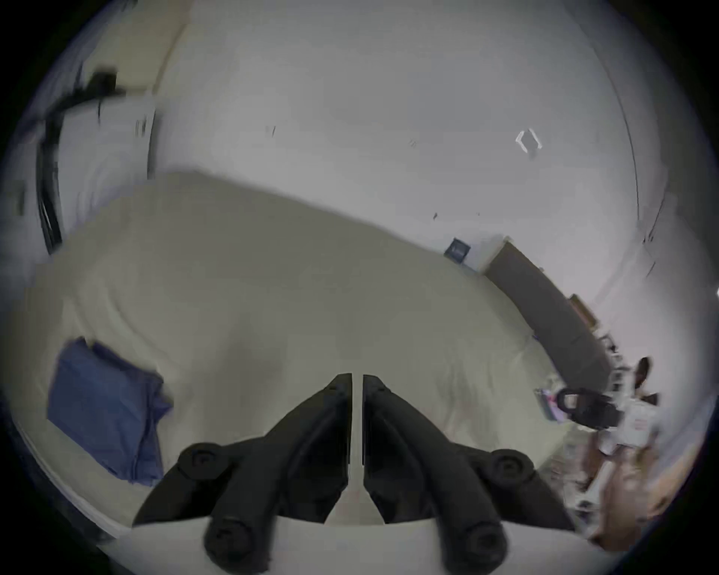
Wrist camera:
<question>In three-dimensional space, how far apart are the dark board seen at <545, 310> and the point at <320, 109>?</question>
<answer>1517 millimetres.</answer>
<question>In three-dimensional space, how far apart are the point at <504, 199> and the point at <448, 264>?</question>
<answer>622 millimetres.</answer>
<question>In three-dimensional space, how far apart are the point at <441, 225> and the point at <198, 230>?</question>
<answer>1224 millimetres.</answer>
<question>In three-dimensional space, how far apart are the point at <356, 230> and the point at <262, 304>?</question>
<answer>698 millimetres.</answer>
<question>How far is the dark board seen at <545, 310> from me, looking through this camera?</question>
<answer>878 millimetres.</answer>
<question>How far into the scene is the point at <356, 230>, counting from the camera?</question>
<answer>1016 millimetres.</answer>
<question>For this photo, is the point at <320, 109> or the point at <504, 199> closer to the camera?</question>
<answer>The point at <320, 109>.</answer>
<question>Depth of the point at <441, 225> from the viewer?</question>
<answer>1202 millimetres.</answer>
